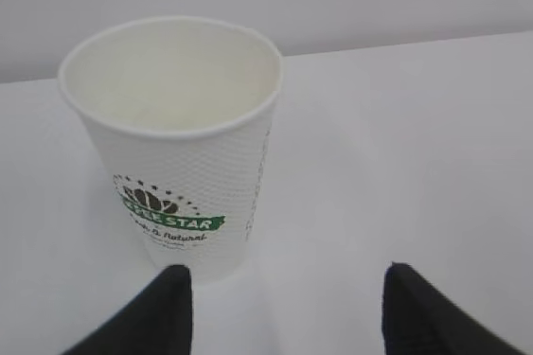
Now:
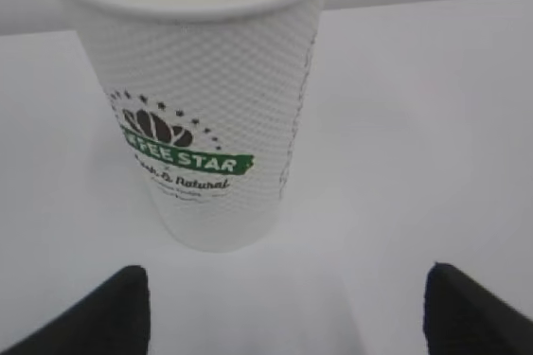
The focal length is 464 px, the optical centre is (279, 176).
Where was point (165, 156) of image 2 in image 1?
[155, 219]
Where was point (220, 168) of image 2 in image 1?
[198, 226]
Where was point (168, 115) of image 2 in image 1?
[159, 194]
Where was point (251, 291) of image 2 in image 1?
[225, 318]
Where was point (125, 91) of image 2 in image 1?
[126, 176]
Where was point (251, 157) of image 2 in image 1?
[223, 217]
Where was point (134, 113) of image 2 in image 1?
[133, 190]
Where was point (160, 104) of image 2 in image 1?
[153, 186]
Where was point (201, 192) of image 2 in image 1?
[183, 243]
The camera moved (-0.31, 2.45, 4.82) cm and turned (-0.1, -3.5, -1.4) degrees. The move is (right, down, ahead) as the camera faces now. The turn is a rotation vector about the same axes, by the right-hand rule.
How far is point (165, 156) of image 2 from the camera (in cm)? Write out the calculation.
Same point in image 1: (155, 219)
Lens distortion: small
With the camera's turn undone = (155, 219) rotated by (0.1, 3.5, 1.4) degrees = (184, 215)
Disparity in y = 215 − 156 = 59 px
Pixels from centre = 215 − 176 = 39 px
Depth = (focal length × move down − pixels from centre × move ahead) ÷ disparity = (464 × 2.45 − 39 × 4.82) ÷ 59 = (1136.8 − 187.98) ÷ 59 = 948.82 ÷ 59 = 16.1 cm
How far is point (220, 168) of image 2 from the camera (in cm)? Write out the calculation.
Same point in image 1: (198, 226)
Lens distortion: small
With the camera's turn undone = (198, 226) rotated by (0.1, 3.5, 1.4) degrees = (226, 223)
Disparity in y = 223 − 168 = 55 px
Pixels from centre = 223 − 176 = 47 px
Depth = (focal length × move down − pixels from centre × move ahead) ÷ disparity = (464 × 2.45 − 47 × 4.82) ÷ 55 = (1136.8 − 226.54) ÷ 55 = 910.26 ÷ 55 = 16.6 cm
